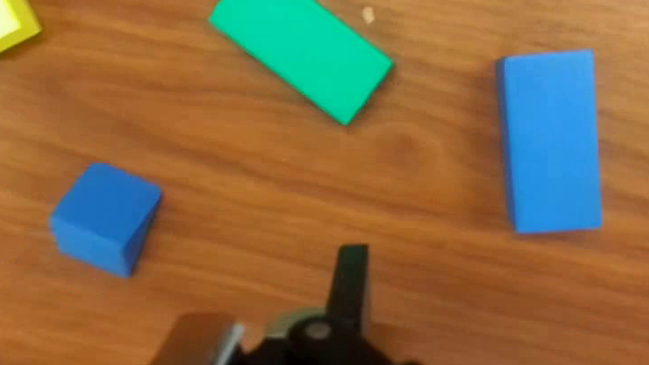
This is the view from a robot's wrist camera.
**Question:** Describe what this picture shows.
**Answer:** A wrist camera looks down at a wood-grain surface with two blue blocks, a green block and part of a yellow object, with dark gripper parts at the bottom edge.

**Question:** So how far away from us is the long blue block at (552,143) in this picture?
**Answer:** Its depth is about 210 mm.

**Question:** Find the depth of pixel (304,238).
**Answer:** 252 mm, roughly.

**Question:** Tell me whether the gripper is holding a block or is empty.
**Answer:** It looks empty.

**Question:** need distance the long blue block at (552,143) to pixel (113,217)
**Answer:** Around 157 mm.

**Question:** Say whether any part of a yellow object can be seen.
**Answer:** Yes, at the top left.

